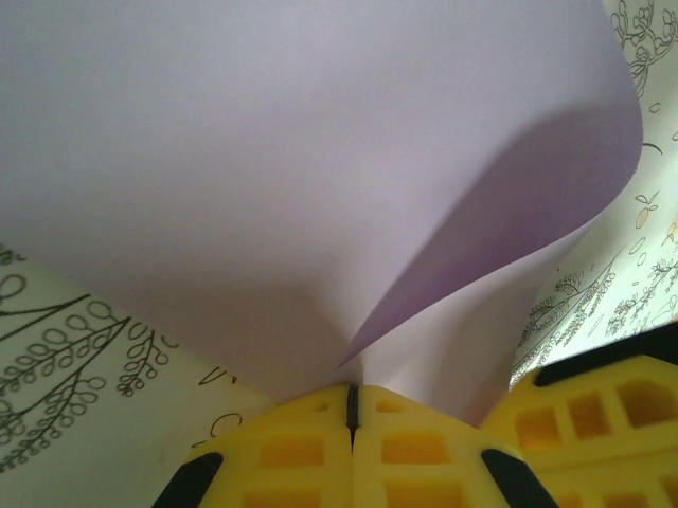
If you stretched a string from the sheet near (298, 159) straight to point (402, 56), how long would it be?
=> The distance is about 27 millimeters.
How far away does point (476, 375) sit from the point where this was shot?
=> About 121 millimeters from the camera.
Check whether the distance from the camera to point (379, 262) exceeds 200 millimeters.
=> no
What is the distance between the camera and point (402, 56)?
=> It's 73 millimeters away.
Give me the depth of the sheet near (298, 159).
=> About 68 millimeters.
